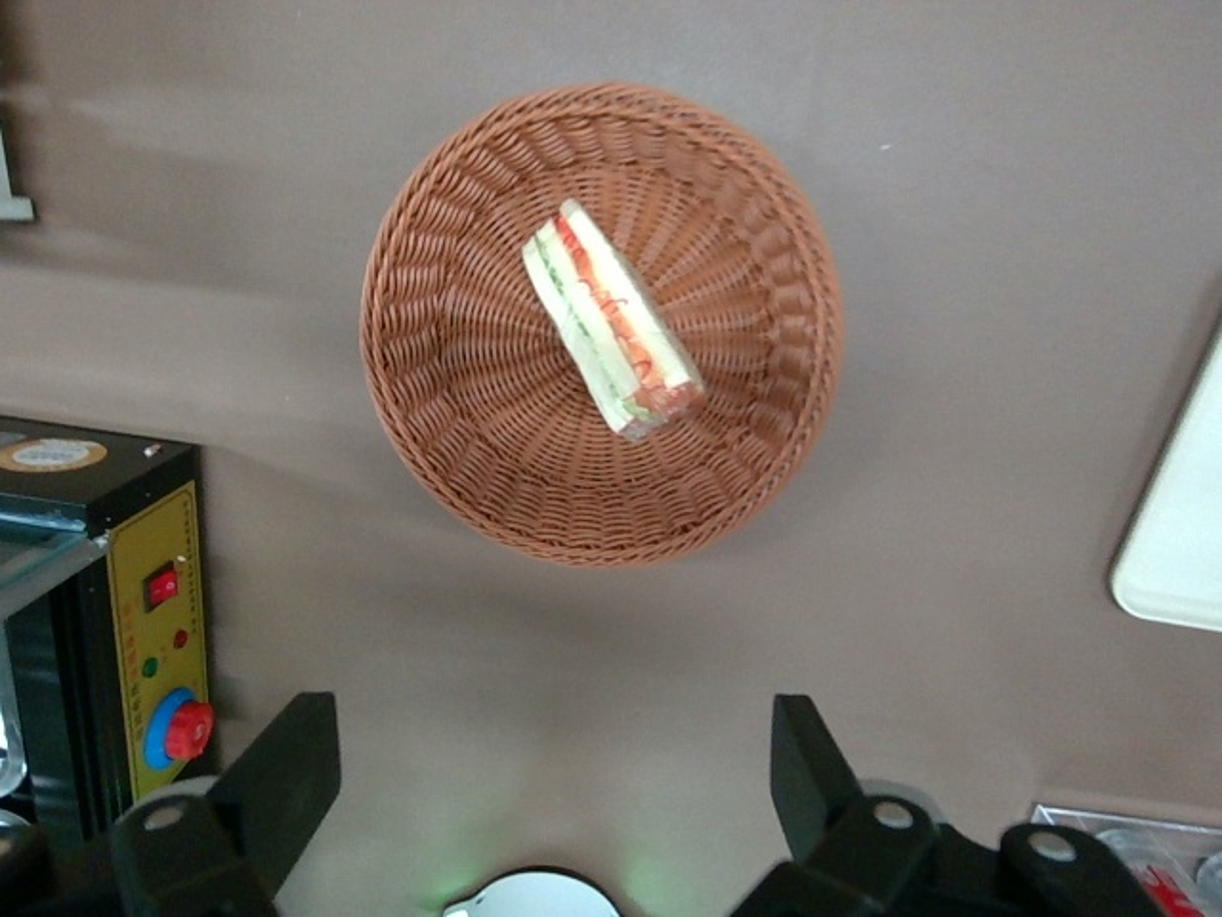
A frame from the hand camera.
1. the basket, width
(Unit: millimetres)
Roughly 289 mm.
